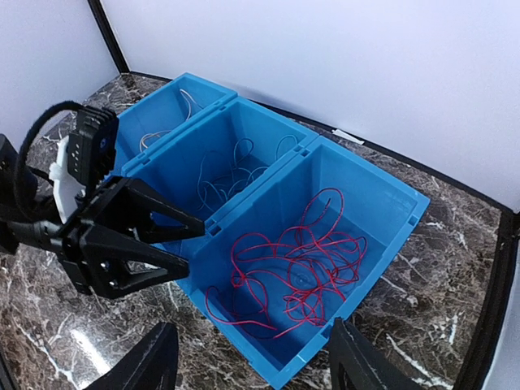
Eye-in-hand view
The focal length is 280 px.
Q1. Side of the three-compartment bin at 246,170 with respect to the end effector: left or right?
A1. left

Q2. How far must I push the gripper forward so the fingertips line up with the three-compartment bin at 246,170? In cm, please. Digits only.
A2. 36.5

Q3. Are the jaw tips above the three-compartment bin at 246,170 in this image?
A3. no

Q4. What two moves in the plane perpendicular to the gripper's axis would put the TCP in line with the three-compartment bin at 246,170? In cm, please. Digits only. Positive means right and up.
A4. [-1.1, -7.0]

